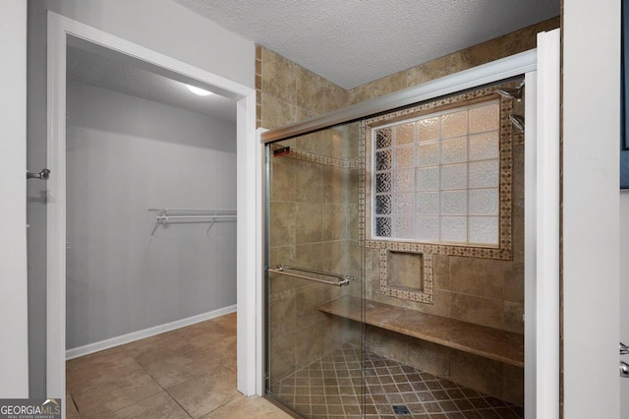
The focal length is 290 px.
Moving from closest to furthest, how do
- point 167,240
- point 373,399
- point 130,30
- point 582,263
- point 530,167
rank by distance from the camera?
1. point 582,263
2. point 530,167
3. point 130,30
4. point 373,399
5. point 167,240

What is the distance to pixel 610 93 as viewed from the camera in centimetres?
76

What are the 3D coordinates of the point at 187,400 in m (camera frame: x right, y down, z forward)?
(-0.86, 1.29, 1.96)

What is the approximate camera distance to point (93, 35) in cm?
136

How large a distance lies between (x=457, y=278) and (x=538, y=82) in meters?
1.54

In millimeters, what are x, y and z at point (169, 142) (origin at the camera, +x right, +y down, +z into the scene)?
(-1613, -749, 3227)

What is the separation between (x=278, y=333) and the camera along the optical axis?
6.57ft

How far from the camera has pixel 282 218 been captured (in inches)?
80.1

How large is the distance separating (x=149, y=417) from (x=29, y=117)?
1.78 meters

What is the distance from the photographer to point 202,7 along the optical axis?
165cm

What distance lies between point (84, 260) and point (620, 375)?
11.3 feet

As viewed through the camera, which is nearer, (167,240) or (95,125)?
(95,125)

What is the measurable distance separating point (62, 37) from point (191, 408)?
2151 millimetres

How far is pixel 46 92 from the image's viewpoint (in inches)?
48.7

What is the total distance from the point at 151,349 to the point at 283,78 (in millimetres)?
2699

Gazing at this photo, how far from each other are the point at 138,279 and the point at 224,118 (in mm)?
2117

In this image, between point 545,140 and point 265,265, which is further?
point 265,265

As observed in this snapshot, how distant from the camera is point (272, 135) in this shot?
195cm

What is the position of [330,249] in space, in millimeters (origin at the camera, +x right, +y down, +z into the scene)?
(101, 248, 1804)

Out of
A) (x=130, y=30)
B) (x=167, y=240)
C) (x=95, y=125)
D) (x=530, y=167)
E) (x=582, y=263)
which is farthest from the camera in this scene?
(x=167, y=240)

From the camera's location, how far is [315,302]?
6.15 feet

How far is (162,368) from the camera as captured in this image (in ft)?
7.80

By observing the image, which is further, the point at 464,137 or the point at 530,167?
the point at 464,137
